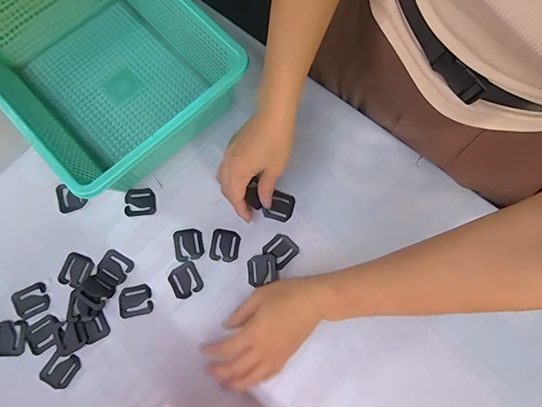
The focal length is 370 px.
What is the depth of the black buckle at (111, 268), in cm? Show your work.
Edge pixels: (123, 255), (104, 283)
True span ≈ 4.2 cm
Span in pixels = √((123 - 104)² + (283 - 255)²) = 34 px
Distance = focal length × true span / span in pixels = 370 × 4.2 / 34 = 45.7 cm
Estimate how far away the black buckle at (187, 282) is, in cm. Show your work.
Edge pixels: (176, 267), (190, 296)
True span ≈ 3.9 cm
Span in pixels = √((190 - 176)² + (296 - 267)²) = 32 px
Distance = focal length × true span / span in pixels = 370 × 3.9 / 32 = 45.1 cm
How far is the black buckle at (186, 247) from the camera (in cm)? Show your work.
Edge pixels: (186, 229), (191, 259)
True span ≈ 3.9 cm
Span in pixels = √((191 - 186)² + (259 - 229)²) = 30 px
Distance = focal length × true span / span in pixels = 370 × 3.9 / 30 = 48.1 cm
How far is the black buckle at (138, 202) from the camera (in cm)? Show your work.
Edge pixels: (124, 202), (156, 202)
True span ≈ 4.0 cm
Span in pixels = 156 - 124 = 32 px
Distance = focal length × true span / span in pixels = 370 × 4.0 / 32 = 46.2 cm
